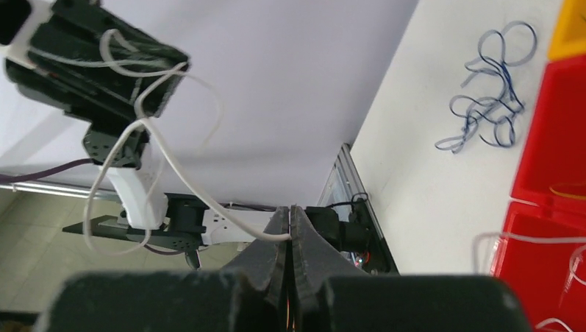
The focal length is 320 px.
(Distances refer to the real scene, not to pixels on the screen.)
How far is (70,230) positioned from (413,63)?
0.882m

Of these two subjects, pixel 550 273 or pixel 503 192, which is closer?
pixel 550 273

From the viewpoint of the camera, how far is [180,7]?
66.0 cm

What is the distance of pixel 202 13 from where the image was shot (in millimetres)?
670

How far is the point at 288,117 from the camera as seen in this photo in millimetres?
830

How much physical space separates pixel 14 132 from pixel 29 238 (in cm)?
267.1

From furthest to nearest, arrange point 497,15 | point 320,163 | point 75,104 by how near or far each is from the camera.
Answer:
point 320,163 → point 497,15 → point 75,104

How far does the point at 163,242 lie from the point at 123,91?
0.387m

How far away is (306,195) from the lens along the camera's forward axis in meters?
1.000

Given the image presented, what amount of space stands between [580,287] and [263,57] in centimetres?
66.3

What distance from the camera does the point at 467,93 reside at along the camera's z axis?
1.503 ft

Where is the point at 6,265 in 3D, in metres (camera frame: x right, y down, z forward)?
(-2.347, 0.814, 2.565)

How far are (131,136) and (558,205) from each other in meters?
0.426

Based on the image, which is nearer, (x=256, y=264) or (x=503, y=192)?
(x=256, y=264)

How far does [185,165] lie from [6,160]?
18.28 inches

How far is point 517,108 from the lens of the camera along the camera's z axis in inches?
14.73

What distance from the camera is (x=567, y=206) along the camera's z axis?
23.0cm

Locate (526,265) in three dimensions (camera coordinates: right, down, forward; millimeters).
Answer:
(205, 87, 274)

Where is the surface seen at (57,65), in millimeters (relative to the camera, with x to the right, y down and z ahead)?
(-179, -76, 240)

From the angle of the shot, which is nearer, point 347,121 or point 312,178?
point 347,121

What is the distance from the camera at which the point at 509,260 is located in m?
0.271

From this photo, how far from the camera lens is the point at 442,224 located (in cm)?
45.7

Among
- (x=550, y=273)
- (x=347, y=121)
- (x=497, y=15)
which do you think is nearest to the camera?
(x=550, y=273)
